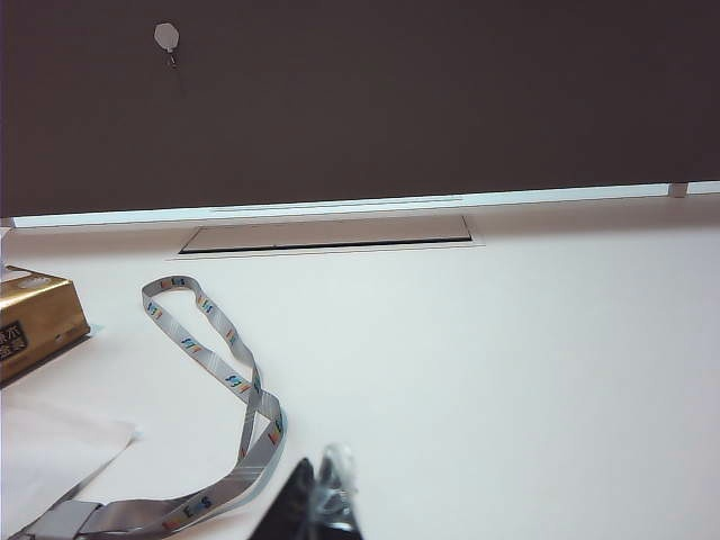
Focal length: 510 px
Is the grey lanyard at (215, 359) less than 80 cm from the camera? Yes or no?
yes
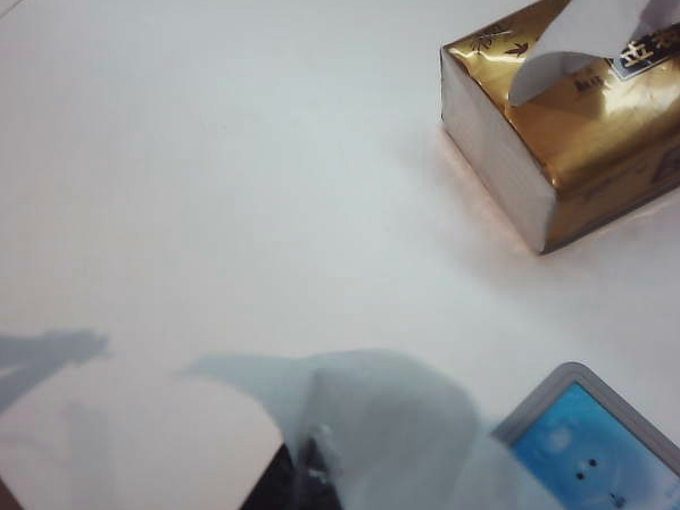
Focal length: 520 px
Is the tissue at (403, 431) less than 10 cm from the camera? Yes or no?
no
